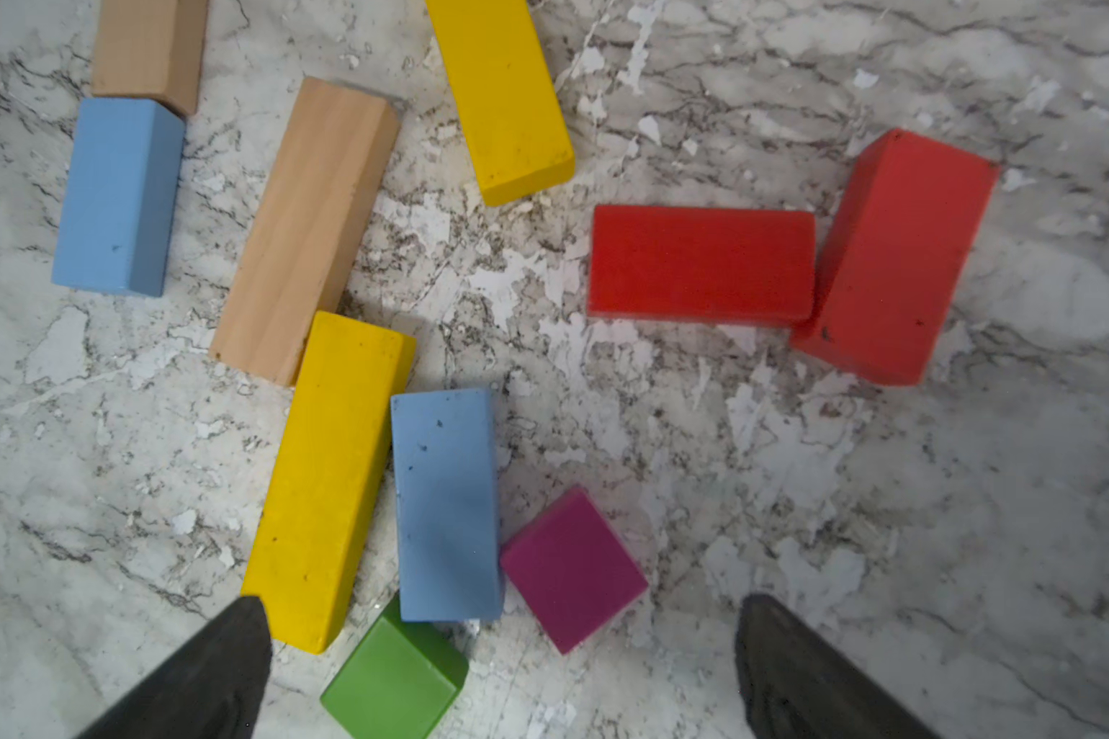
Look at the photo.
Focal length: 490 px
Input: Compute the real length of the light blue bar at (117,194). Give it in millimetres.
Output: My estimate is 63 mm.
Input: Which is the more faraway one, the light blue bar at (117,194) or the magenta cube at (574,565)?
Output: The light blue bar is the more distant one.
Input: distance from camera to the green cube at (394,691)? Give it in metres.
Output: The green cube at (394,691) sits about 0.136 m away.
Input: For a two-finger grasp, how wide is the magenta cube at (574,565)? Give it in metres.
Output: I'd say 0.031 m.
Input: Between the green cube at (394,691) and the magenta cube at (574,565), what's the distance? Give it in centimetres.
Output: Approximately 6.1 cm.
